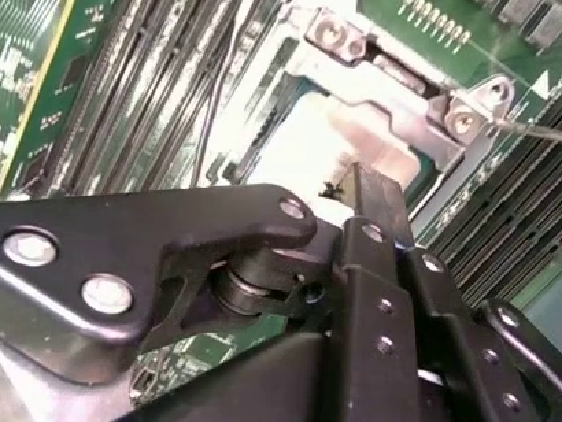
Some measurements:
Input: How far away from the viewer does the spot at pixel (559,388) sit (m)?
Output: Close to 0.099 m.
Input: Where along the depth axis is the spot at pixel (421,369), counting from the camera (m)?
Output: Approximately 0.097 m.
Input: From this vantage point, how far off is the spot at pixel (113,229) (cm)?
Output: Looks like 8.2 cm.
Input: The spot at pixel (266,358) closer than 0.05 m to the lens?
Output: No
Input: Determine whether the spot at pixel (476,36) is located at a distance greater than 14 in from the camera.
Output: No
